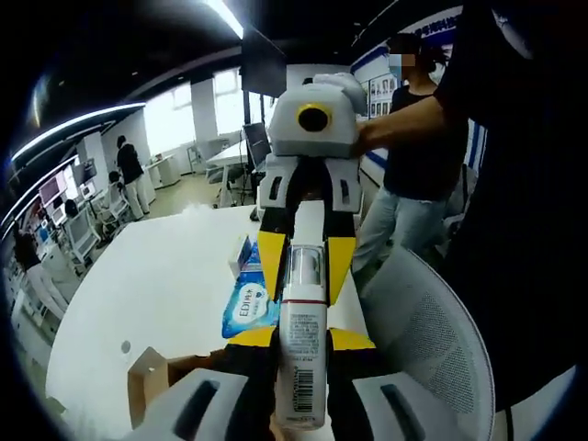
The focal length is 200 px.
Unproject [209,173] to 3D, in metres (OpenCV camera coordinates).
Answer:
(-1.183, -0.843, 2.162)

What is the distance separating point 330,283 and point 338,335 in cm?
3.6

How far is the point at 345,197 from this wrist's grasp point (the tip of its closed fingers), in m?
0.094

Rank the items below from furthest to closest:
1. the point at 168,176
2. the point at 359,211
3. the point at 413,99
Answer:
the point at 168,176
the point at 413,99
the point at 359,211

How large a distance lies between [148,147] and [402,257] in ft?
17.369

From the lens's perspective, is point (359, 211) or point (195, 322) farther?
point (195, 322)

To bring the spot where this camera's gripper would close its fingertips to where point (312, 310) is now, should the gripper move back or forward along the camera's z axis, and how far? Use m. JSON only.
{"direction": "back", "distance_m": 0.021}

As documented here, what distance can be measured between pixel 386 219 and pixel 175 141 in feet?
15.460

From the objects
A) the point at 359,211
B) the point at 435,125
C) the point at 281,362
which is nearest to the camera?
the point at 281,362

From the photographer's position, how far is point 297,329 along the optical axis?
0.096 metres

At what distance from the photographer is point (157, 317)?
37.0 cm

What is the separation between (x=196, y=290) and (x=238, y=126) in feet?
13.803

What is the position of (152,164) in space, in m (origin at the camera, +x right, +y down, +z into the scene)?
(-3.126, -1.554, 2.913)

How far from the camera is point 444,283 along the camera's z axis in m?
0.259

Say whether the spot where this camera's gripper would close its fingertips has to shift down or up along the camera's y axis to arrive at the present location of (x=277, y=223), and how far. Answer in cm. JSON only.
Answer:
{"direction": "up", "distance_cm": 6.2}

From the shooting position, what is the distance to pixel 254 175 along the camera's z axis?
2.923ft

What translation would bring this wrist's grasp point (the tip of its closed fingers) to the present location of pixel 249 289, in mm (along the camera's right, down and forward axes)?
(-118, 64, 292)

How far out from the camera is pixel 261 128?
37.81 inches

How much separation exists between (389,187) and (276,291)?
855 mm

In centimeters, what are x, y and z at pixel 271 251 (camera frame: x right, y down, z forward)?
(-2.1, 0.8, 12.9)

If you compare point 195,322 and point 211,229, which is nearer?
point 195,322

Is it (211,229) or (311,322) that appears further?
(211,229)

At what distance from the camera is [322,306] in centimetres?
10.6

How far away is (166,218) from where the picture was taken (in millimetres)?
804

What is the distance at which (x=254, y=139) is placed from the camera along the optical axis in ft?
2.862

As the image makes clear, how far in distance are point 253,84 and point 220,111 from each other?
12.485ft

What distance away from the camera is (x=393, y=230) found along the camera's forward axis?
1.012m
